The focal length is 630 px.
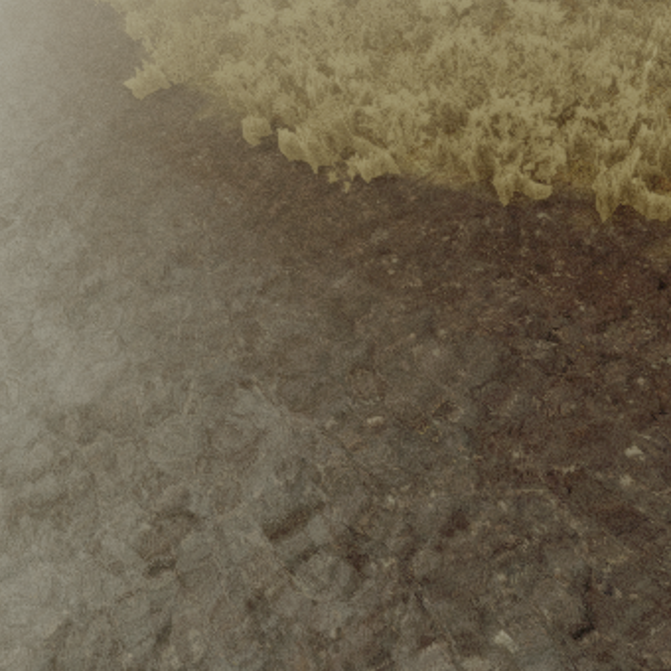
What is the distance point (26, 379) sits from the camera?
5.07 metres

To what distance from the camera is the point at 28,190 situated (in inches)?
256

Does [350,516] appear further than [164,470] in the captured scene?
No

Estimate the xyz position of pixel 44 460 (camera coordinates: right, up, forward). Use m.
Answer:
(-2.16, -0.91, 4.64)

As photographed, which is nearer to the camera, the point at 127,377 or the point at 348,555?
the point at 348,555

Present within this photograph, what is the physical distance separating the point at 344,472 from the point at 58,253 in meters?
3.58

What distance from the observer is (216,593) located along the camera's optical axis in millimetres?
3952

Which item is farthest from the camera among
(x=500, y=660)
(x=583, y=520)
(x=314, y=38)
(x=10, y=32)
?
(x=10, y=32)

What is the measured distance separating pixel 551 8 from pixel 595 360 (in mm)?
3199

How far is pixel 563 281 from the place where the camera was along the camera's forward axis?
4.58m

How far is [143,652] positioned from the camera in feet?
12.7

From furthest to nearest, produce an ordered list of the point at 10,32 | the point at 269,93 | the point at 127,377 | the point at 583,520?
1. the point at 10,32
2. the point at 269,93
3. the point at 127,377
4. the point at 583,520

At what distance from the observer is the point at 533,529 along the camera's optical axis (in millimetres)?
3827

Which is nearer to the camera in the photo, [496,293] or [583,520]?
[583,520]

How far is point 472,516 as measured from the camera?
3.92m

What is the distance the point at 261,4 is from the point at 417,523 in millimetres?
5860

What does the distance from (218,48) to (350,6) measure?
1674mm

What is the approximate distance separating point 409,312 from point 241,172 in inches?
91.1

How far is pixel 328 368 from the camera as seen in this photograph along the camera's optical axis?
15.0 ft

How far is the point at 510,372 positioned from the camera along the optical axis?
432cm

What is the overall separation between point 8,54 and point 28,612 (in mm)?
8110

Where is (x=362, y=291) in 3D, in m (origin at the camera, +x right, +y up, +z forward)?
(0.18, 0.36, 4.87)

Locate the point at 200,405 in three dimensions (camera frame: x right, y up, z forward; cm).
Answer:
(-99, -49, 463)
